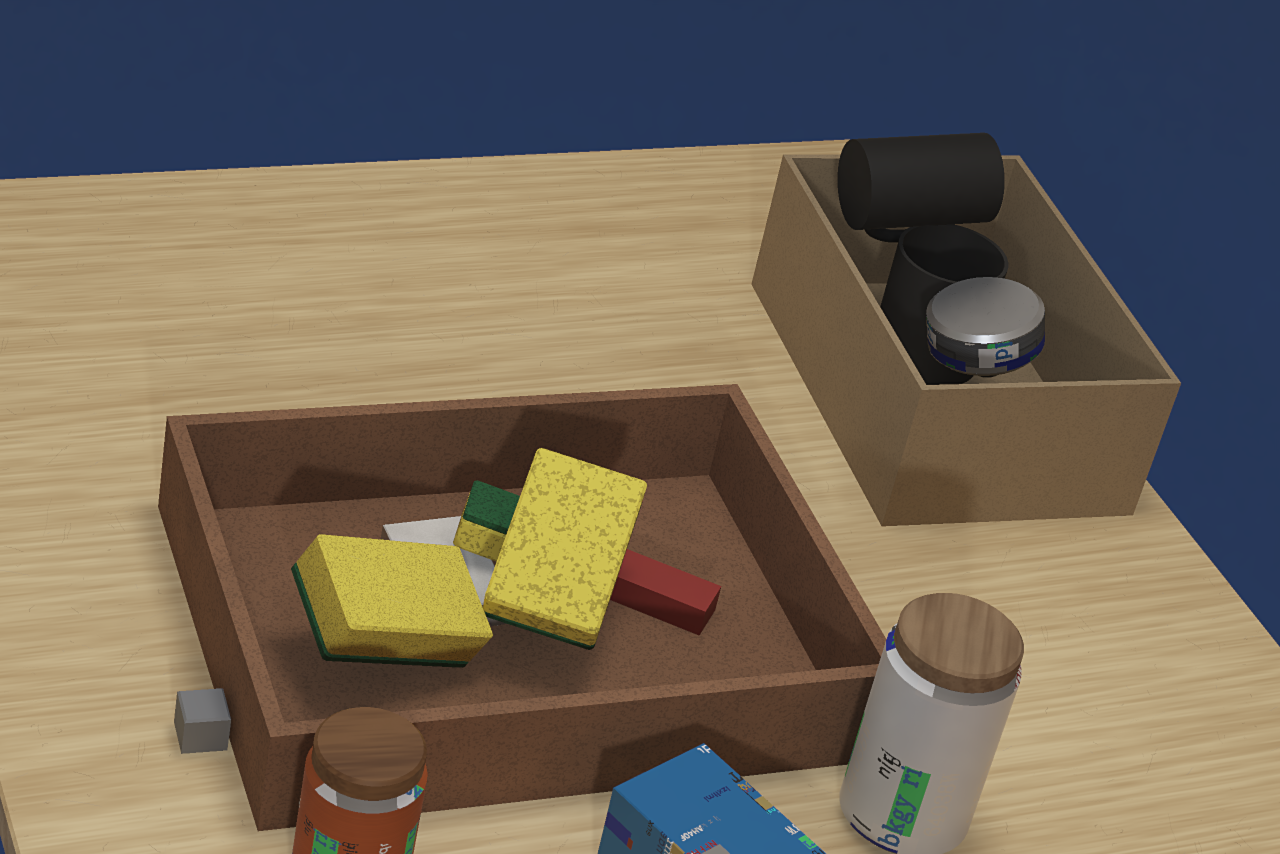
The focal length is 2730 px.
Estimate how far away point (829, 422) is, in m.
2.009
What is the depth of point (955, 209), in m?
2.024
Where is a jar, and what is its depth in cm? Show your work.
Location: (362, 785)
Edges: (303, 776), (424, 793)
Size in the image = sqrt((424 - 303)**2 + (793 - 776)**2) = 122 px
Real size ~ 6.7 cm
Distance = focal length * real size / size in the image = 2730 * 6.7 / 122 = 149.9 cm
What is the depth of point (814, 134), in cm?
429.0
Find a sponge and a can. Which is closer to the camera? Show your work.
Sponge: pixel (390, 602), depth ~ 165.9 cm
Can: pixel (985, 326), depth ~ 195.4 cm
Compare the depths: 165.9 < 195.4
Closer: sponge
